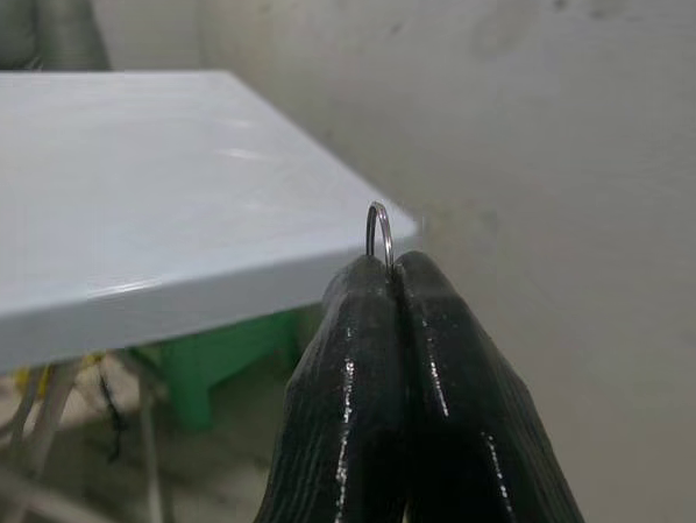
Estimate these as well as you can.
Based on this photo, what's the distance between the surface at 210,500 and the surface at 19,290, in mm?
725 mm

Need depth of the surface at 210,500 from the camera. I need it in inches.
33.8 in

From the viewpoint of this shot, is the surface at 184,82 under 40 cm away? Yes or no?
No

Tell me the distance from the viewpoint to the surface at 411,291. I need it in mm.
76 mm

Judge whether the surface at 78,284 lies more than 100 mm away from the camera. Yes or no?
Yes

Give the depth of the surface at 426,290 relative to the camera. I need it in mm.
76 mm

